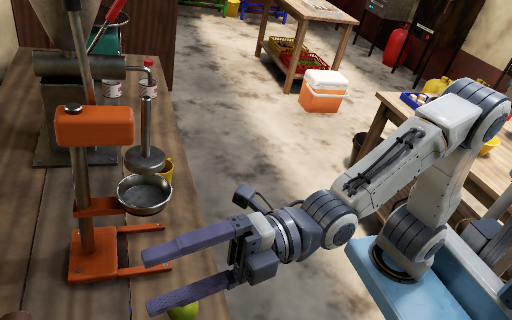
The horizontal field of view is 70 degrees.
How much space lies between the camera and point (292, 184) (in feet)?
8.33

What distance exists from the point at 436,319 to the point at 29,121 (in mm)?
1310

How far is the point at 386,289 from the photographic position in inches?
31.24

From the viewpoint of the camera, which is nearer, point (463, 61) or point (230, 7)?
point (463, 61)

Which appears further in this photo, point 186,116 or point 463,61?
point 463,61

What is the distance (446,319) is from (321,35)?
558.2cm

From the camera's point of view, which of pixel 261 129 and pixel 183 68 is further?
pixel 183 68

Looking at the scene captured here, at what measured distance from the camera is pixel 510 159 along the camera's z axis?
1.70 metres

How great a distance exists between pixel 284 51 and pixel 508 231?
3.41 m

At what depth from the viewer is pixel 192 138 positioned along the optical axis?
275.6 centimetres

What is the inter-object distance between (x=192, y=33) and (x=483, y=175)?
13.098ft

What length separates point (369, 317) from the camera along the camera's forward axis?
70.77 inches

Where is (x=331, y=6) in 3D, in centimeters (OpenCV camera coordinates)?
(74.7, -151.8, 359.7)

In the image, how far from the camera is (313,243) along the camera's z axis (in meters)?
0.47

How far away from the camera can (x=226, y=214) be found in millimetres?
2178

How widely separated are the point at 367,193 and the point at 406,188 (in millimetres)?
2114

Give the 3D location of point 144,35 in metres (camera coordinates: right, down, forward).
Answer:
(-0.885, -0.988, 2.888)

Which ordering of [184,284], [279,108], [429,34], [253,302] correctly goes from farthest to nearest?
[429,34] > [279,108] > [253,302] > [184,284]

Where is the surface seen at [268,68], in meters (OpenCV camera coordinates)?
(0.145, -1.059, 4.211)

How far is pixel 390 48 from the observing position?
5.03 meters

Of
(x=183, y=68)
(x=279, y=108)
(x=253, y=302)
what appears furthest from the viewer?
(x=183, y=68)

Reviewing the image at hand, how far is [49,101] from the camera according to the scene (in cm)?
100.2

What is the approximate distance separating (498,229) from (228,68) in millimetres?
3458
